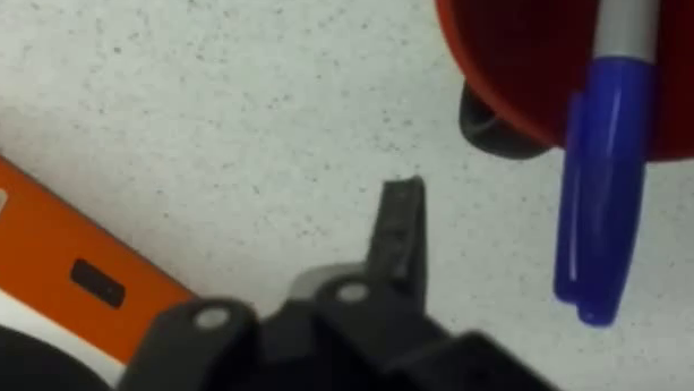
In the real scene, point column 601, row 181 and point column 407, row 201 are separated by 37 mm, point to point.
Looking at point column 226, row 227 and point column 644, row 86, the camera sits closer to point column 644, row 86.
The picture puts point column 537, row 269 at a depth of 332 mm.
